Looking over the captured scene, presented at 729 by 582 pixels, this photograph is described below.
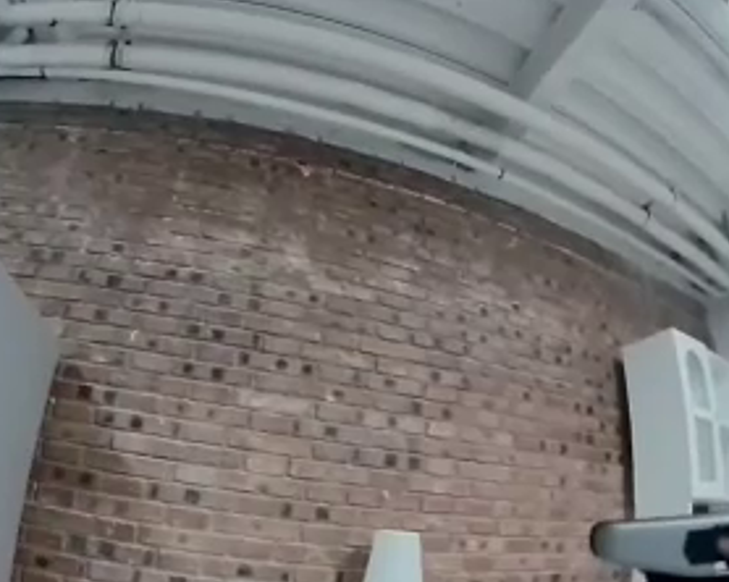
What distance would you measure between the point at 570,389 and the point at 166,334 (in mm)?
1551

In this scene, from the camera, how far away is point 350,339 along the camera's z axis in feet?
4.152

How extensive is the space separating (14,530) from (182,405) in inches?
21.69

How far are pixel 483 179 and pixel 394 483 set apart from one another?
1443 mm

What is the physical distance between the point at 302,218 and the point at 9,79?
4.829 feet

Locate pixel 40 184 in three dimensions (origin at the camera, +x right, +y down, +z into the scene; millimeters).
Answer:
(-1086, -440, 1106)

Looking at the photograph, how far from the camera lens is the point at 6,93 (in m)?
1.231

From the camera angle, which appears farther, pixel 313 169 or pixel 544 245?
pixel 544 245

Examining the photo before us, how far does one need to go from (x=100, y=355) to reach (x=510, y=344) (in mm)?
1432

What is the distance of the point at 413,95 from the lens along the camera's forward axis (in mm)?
1608

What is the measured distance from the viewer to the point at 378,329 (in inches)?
52.28

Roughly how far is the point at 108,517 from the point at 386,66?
166.2cm

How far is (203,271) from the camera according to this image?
3.868 ft

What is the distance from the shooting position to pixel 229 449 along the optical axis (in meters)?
0.955

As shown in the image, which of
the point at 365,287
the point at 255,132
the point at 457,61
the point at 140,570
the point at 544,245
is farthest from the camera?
the point at 544,245

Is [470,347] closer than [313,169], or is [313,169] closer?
[470,347]

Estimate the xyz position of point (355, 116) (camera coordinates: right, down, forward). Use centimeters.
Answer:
(-1.8, -67.4, 154.4)

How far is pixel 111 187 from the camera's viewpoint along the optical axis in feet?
3.945

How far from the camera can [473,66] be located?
1.775 m

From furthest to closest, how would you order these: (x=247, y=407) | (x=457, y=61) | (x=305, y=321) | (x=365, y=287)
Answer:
(x=457, y=61) > (x=365, y=287) > (x=305, y=321) > (x=247, y=407)

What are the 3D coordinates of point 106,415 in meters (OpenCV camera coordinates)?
(-0.683, 0.312, 0.861)

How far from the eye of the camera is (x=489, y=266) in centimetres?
169.4

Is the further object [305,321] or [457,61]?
[457,61]
